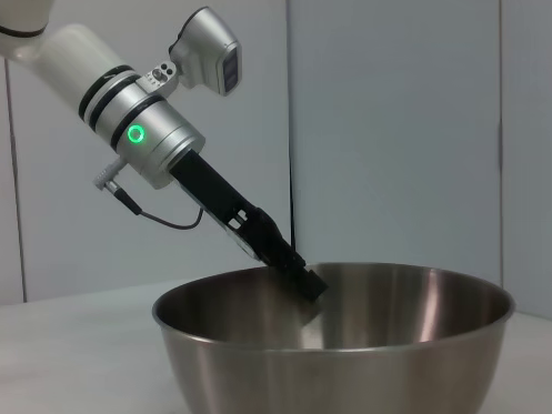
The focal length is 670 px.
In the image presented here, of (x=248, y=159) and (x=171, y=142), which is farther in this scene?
(x=248, y=159)

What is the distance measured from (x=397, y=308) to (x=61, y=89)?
11.89 inches

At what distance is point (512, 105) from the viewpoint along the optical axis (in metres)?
0.697

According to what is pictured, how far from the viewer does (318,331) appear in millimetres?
522

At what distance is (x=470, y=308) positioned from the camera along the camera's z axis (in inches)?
17.86

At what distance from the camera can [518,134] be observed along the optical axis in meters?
0.696

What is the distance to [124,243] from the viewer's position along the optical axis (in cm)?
91.2

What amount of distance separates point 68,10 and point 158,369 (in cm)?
49.4

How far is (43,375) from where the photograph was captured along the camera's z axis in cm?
57.1

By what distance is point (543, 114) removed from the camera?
2.188 feet

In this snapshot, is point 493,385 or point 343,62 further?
point 343,62

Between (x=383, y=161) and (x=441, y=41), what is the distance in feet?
0.564

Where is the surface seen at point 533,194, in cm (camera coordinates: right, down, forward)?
(26.1, -1.2, 68.8)

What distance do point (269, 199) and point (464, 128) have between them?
36.1 cm

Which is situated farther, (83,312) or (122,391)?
(83,312)

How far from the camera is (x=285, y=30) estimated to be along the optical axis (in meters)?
1.020

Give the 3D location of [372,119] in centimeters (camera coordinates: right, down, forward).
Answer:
(12.6, -11.5, 88.3)
